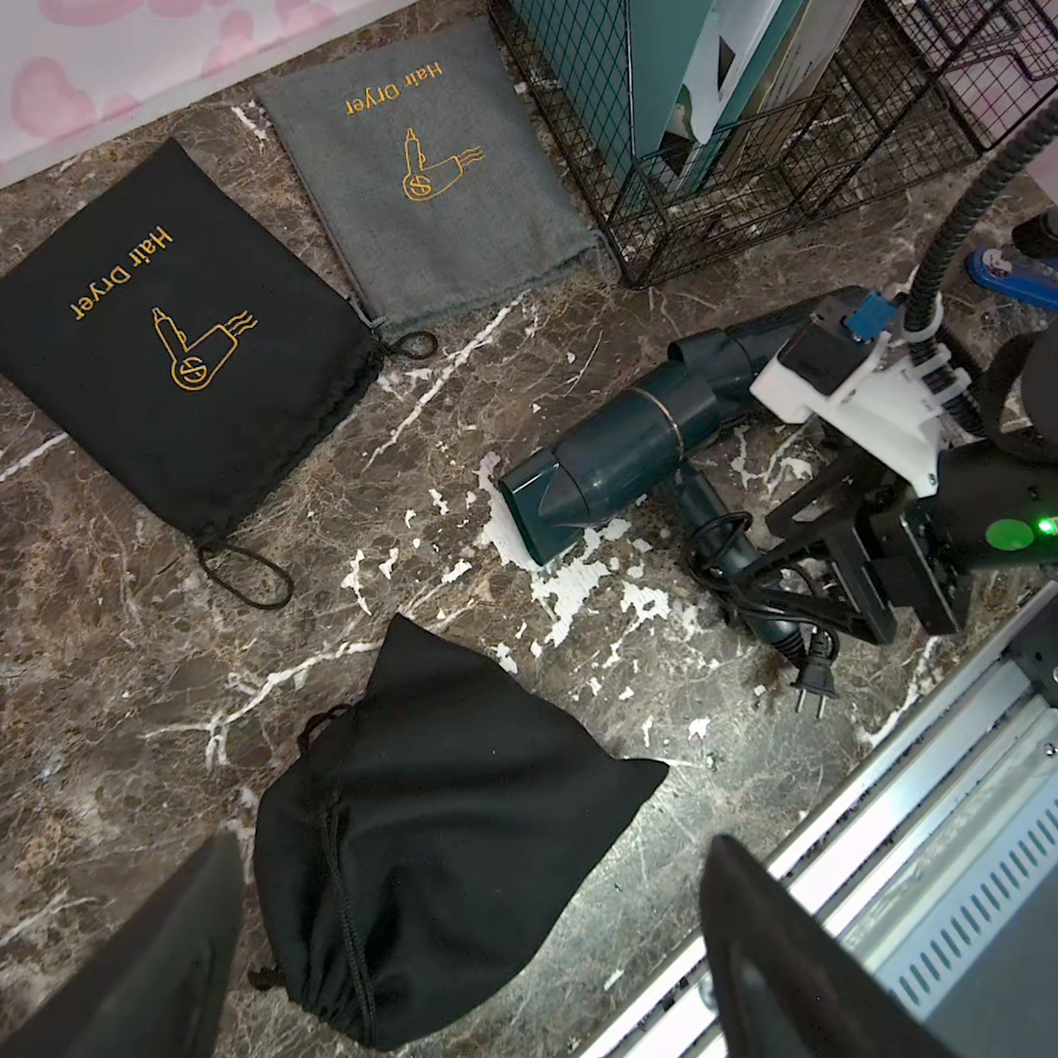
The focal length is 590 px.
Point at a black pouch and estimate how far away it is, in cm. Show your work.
Location: (171, 336)
Endpoints: (56, 232), (303, 455)
Apparent size = sqrt((303 - 56)^2 + (455 - 232)^2) = 333 px
Physical size: about 24.1 cm
Distance = focal length * physical size / apparent size = 590 * 24.1 / 333 = 42.7 cm
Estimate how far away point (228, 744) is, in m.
0.384
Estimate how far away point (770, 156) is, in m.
0.519
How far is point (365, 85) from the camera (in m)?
0.504
